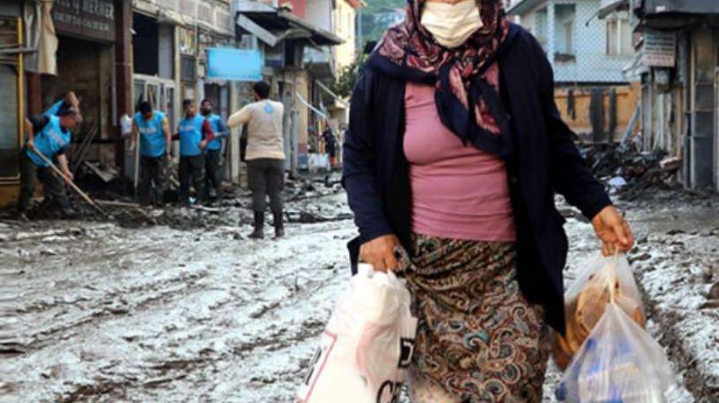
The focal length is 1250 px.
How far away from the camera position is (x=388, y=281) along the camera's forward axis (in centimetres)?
385

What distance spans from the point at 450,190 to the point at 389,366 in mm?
587

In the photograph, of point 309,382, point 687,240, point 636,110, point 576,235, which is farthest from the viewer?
point 636,110

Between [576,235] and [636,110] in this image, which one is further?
[636,110]

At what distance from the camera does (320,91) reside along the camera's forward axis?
4553 centimetres

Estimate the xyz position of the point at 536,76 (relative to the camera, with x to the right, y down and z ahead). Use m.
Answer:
(0.56, -0.39, 3.95)

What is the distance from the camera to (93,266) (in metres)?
11.3

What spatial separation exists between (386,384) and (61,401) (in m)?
2.51

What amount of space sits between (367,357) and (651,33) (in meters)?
23.8

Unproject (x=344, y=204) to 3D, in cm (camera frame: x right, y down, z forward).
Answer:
(-28, 6, 2277)

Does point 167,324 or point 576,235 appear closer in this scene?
point 167,324

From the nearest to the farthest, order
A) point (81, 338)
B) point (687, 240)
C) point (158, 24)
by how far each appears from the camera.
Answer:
1. point (81, 338)
2. point (687, 240)
3. point (158, 24)

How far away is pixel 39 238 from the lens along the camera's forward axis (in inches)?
538

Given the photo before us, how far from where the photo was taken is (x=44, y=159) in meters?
16.2

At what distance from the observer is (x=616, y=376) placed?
13.0 feet

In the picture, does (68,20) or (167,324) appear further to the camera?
(68,20)

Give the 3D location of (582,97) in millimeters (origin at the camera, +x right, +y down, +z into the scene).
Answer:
(7195, -3348, 40493)

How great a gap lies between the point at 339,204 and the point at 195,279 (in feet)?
39.7

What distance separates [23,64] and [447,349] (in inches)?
548

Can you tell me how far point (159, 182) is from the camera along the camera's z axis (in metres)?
20.2

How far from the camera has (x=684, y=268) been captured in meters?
8.78

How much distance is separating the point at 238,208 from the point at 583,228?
6.95 m

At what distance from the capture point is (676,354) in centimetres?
629
